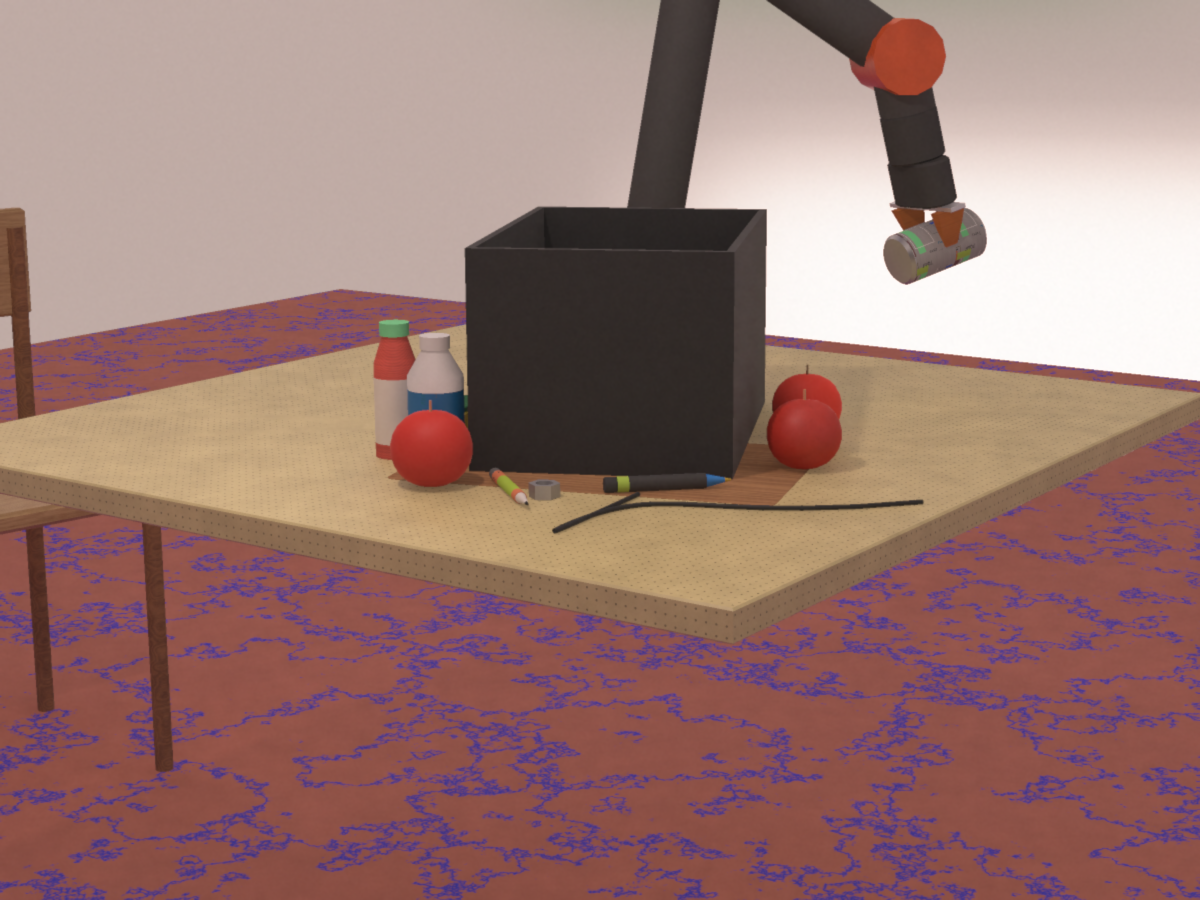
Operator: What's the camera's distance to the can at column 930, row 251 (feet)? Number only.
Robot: 8.6
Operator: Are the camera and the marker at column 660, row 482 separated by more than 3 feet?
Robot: yep
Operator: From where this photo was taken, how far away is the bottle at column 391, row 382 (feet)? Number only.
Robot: 6.9
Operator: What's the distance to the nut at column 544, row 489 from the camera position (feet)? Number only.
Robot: 6.4
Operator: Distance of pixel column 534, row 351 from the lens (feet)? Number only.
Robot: 6.6
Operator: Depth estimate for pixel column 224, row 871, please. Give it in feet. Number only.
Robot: 9.6
